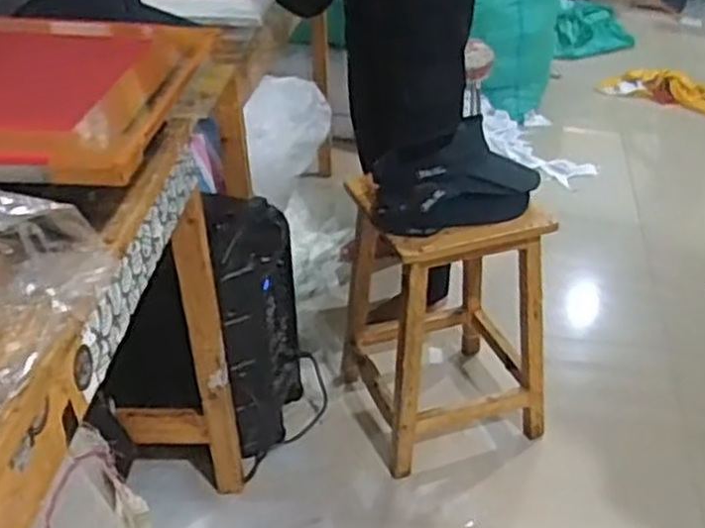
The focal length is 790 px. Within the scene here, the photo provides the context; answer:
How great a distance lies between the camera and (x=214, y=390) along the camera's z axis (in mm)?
1339

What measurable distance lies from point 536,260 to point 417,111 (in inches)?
19.74

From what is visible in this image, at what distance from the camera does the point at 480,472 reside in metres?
1.493

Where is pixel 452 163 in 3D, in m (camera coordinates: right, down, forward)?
(0.165, -0.161, 1.283)

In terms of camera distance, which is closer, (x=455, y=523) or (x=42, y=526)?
(x=42, y=526)

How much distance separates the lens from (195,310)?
123.9 cm

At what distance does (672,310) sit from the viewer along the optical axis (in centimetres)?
189.3

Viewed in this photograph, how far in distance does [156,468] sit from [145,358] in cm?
27.8

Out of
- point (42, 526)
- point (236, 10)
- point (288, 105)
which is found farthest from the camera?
point (288, 105)

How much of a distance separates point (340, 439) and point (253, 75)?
718 millimetres

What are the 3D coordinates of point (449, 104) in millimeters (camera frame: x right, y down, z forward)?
(204, -327, 1640)

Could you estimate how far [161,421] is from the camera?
4.537 feet

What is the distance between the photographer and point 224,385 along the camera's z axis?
134.4cm

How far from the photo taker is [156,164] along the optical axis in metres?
0.933

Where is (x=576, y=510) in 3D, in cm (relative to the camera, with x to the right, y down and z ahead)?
(41.1, 45.3, 138.3)

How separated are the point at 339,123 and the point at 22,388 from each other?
6.063 ft

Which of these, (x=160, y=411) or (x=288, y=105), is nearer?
(x=160, y=411)

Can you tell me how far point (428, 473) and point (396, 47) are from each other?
870 millimetres

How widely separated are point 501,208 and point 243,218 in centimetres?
45.1

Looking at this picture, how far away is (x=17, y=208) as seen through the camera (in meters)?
0.563

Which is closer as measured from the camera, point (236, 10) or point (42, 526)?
point (42, 526)

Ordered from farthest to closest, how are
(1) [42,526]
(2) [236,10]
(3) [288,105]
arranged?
(3) [288,105]
(2) [236,10]
(1) [42,526]

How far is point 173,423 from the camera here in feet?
4.551
